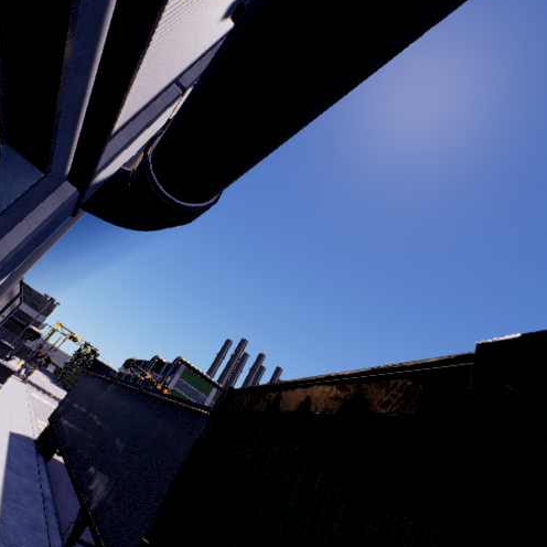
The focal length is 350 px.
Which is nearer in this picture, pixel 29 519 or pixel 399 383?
pixel 399 383

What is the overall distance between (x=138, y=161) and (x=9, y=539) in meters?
7.87

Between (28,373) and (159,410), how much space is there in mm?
43603

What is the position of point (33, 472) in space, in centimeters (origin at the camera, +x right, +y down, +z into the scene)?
(-819, 676, 1139)

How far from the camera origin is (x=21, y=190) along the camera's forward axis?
315 centimetres

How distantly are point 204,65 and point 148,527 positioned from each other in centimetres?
769

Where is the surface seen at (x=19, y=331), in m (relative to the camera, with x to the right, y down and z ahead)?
(-38.75, 8.77, 50.48)

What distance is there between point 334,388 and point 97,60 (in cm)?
283

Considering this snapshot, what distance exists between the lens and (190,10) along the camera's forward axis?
3517 millimetres

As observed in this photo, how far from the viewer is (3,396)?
22366 millimetres

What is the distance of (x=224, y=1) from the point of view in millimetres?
4426

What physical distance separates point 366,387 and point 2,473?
13.0 metres

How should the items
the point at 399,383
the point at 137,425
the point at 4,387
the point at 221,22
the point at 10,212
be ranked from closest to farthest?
the point at 399,383 → the point at 10,212 → the point at 221,22 → the point at 137,425 → the point at 4,387

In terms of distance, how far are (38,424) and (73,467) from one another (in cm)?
1601

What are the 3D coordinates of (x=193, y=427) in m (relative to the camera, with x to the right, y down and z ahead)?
(-1.52, 2.86, 6.50)

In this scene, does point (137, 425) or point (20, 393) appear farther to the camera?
point (20, 393)

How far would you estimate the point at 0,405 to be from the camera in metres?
18.8

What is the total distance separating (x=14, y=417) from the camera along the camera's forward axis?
18.1 m

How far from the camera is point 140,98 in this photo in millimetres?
4470

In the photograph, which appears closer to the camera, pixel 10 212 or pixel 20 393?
pixel 10 212

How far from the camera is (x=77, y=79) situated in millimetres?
2480

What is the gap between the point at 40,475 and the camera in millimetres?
11420

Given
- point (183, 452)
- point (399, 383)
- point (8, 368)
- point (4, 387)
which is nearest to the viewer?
point (399, 383)
